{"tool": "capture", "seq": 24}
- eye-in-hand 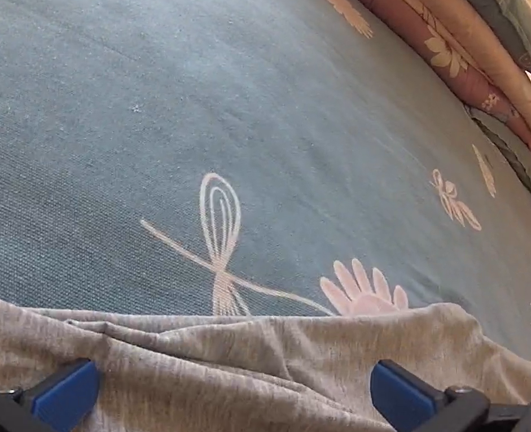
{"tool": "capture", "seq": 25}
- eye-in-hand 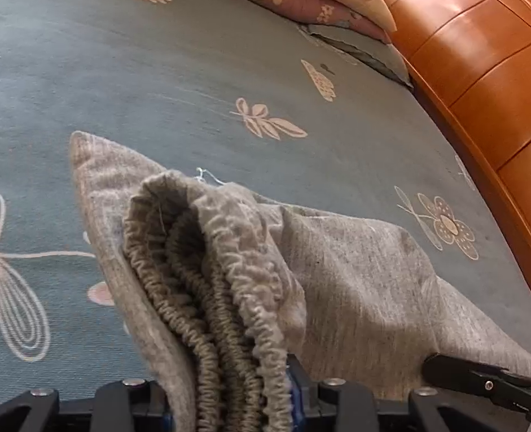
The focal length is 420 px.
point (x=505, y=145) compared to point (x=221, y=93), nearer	point (x=221, y=93)
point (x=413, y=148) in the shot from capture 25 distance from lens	87.0 centimetres
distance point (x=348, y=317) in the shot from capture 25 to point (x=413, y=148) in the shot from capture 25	76.5 centimetres
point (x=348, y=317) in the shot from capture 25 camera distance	18.6 centimetres
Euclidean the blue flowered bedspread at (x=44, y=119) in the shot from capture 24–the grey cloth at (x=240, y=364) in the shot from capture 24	14.5 centimetres
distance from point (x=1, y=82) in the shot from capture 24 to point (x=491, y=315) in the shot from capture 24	49.8 centimetres
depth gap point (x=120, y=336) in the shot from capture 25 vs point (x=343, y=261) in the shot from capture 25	6.7 centimetres
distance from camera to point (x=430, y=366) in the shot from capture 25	19.4 centimetres
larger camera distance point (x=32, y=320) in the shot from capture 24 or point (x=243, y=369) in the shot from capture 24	point (x=243, y=369) in the shot from capture 24
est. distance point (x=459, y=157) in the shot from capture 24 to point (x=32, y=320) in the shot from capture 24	65.8 centimetres
